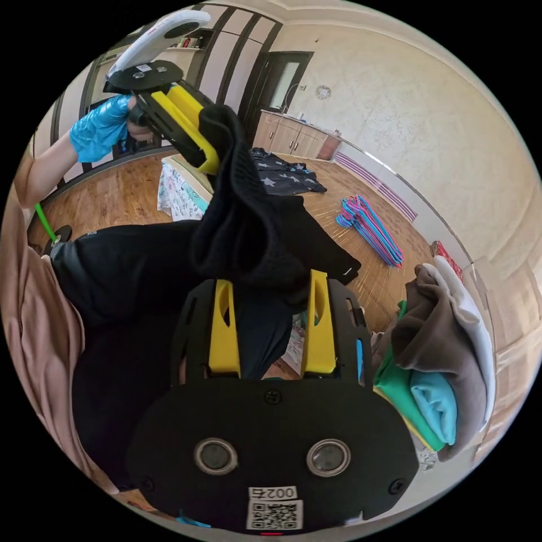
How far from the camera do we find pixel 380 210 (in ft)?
2.983

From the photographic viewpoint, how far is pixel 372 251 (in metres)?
0.502

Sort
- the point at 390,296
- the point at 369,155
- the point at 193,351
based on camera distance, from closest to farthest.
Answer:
the point at 193,351
the point at 390,296
the point at 369,155

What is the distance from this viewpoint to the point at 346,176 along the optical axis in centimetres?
119.1

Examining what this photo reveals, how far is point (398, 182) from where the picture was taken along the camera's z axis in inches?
43.18

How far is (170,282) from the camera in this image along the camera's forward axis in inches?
7.23

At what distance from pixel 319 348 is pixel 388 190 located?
6.034ft

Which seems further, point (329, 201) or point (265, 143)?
point (265, 143)

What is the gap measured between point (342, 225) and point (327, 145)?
4.458 ft

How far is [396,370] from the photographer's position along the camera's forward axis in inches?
5.22

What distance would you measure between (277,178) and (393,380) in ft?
2.284

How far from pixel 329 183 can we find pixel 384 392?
980 millimetres

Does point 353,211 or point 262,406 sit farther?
point 353,211

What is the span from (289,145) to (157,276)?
1.887 m

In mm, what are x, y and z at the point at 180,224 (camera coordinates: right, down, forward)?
(-149, -80, 224)

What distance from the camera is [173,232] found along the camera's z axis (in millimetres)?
206

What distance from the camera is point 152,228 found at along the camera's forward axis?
193mm

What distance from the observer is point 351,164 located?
1.330 m

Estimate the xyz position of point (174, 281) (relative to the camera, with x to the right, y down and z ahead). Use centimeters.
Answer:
(-13.2, 0.9, 18.8)

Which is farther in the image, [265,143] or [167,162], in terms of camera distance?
[265,143]

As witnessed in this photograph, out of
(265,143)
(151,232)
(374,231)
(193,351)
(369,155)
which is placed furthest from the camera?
(265,143)

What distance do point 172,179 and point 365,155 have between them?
1.753 meters

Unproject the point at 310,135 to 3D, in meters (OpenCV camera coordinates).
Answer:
(0.371, -1.376, 1.185)
